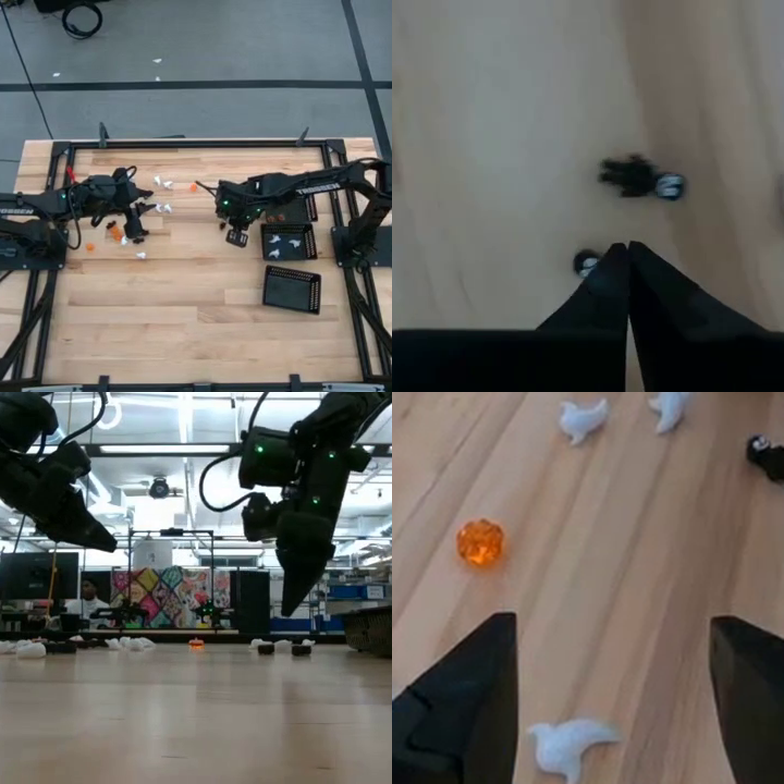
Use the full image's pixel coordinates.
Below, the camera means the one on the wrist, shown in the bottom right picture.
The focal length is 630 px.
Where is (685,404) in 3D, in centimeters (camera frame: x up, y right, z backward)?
(10.7, 5.7, -35.9)

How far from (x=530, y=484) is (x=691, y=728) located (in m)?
0.154

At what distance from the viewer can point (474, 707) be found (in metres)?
0.071

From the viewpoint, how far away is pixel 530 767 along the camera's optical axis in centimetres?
24.2

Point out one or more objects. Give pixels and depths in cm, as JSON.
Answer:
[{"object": "Halloween decoration", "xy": [575, 422], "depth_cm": 34.4}]

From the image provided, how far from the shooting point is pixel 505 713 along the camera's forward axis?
0.280 ft

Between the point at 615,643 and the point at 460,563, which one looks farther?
the point at 460,563

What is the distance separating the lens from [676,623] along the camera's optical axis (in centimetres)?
27.4

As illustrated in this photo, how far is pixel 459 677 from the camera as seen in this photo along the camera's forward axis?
79 mm

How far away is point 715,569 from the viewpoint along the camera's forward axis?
0.949ft

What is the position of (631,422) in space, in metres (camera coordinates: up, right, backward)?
(0.095, 0.025, -0.353)

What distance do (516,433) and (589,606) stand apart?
12.7 cm

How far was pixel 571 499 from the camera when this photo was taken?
0.321m

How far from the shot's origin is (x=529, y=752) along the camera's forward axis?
0.246m

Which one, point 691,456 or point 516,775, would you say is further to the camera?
point 691,456

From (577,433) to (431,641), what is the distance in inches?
5.60

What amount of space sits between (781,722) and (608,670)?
7.16 inches

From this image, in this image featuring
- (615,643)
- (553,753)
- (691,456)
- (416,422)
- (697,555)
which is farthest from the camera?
(416,422)
